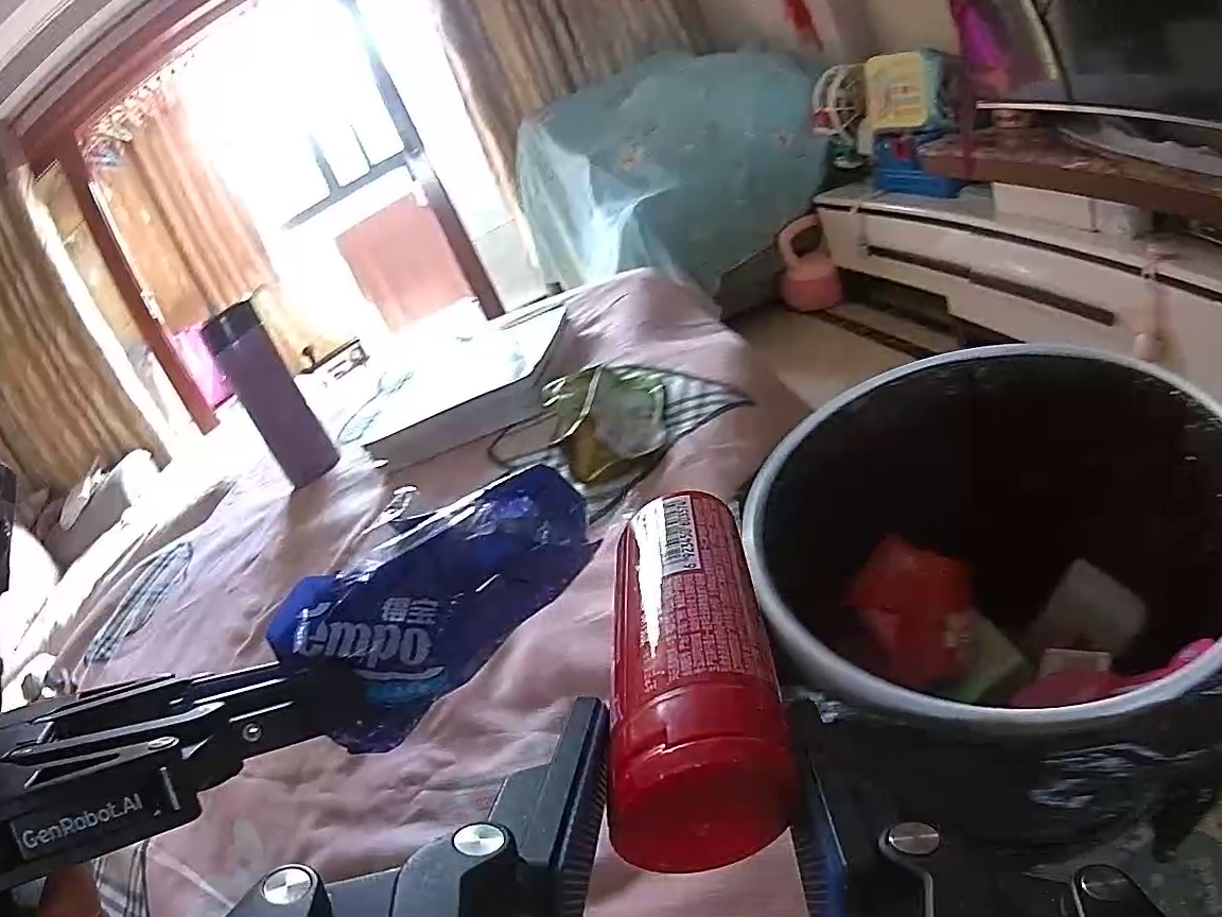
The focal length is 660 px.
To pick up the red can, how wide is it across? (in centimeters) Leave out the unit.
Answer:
2.9
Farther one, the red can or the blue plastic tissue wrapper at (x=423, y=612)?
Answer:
blue plastic tissue wrapper
